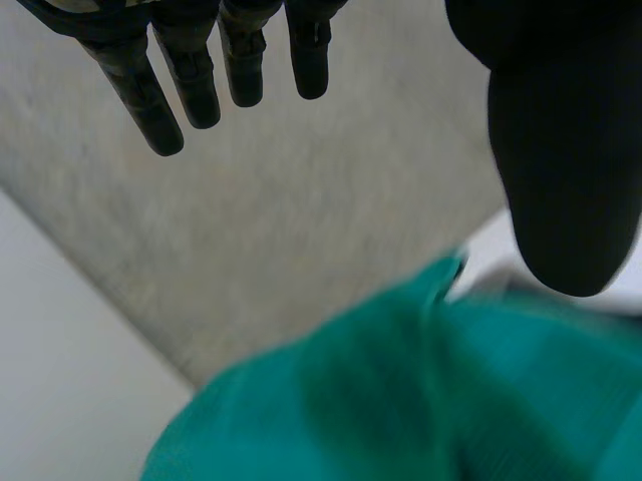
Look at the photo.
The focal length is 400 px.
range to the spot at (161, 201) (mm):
584
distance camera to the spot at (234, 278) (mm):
611
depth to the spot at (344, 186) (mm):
609
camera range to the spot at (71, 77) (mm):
549
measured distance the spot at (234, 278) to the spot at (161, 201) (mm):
157
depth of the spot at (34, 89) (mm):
547
